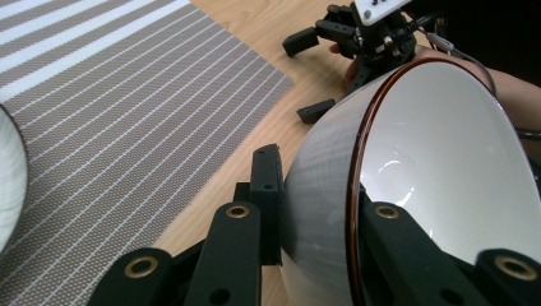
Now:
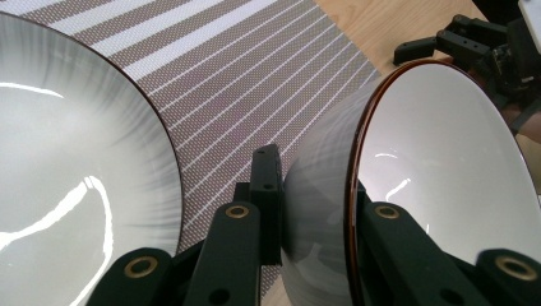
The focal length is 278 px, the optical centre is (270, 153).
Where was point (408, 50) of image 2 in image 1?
[295, 41]
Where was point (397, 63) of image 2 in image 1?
[292, 55]
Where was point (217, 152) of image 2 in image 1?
[92, 147]
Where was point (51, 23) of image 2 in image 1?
out of view
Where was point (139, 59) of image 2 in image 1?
[18, 79]
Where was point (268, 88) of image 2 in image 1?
[149, 90]
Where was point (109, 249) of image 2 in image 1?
out of view
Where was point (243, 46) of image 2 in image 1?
[125, 58]
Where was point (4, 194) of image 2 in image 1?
out of view
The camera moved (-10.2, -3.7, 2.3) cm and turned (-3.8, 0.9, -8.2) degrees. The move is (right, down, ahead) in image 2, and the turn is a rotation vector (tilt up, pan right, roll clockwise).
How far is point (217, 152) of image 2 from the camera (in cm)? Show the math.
Match in image 1: (92, 147)
Lens distortion: small
Without the rotation = (92, 147) rotated by (3.8, -0.9, 8.2) degrees = (89, 102)
Parallax in x = 89 - 217 = -128 px
Pixels from centre = 89 - 270 = -181 px
Depth = (focal length * move right - pixels from centre * move ahead) / parallax = (278 * (-10.2) - (-181) * 2.3) / (-128) = (-2835.6 - (-416.3)) / (-128) = -2419.3 / (-128) = 18.9 cm
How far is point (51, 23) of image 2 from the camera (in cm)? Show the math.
Match in image 1: out of view, so can't triangulate
Depth by eye ≈ 16.6 cm
